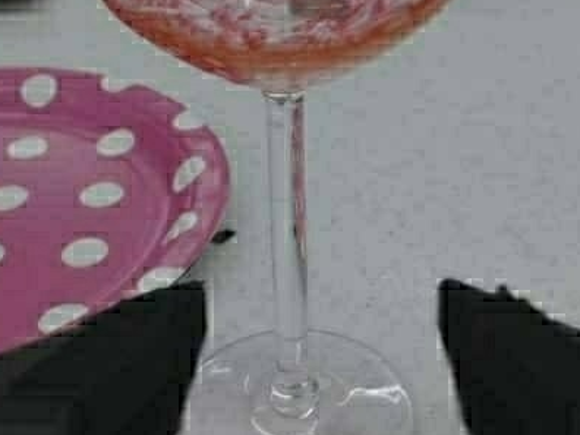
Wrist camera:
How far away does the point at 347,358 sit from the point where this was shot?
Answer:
285 millimeters.
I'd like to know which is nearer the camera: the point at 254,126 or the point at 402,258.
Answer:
The point at 402,258.
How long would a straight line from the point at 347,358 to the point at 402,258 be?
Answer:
54 millimeters.
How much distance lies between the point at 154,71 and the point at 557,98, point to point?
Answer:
183 millimeters.
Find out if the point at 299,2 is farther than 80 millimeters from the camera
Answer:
Yes.
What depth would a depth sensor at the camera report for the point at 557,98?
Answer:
416 millimeters.
